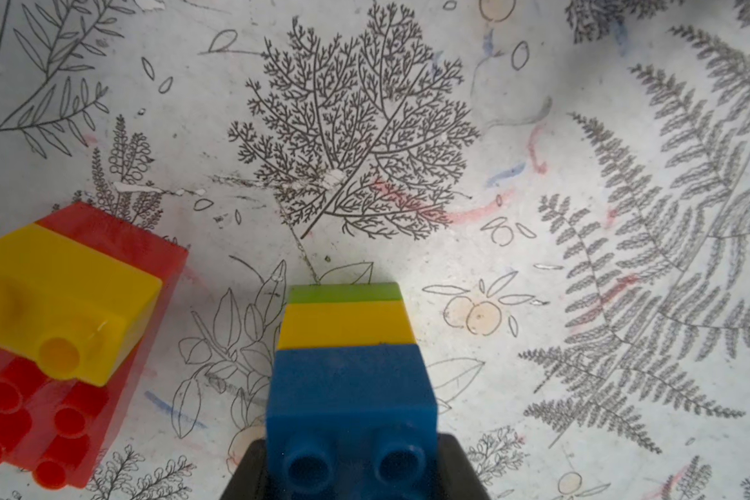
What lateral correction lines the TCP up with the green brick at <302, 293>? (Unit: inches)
Left: 0.5 in
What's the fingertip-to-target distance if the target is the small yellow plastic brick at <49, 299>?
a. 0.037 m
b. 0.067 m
b
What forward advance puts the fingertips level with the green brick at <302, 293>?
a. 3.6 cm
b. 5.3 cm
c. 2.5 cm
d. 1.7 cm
a
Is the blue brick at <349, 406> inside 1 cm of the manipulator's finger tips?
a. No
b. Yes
a
